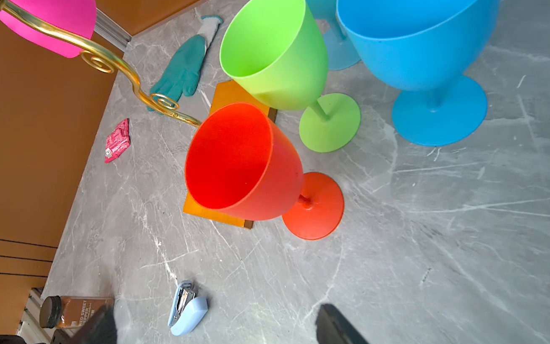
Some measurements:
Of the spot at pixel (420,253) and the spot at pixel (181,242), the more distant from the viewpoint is the spot at pixel (181,242).
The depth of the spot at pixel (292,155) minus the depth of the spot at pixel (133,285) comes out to -23.2 cm.
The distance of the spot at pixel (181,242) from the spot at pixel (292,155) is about 28.7 cm.
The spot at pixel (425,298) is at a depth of 27.8 cm.
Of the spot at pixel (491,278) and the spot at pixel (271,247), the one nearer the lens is the spot at pixel (491,278).
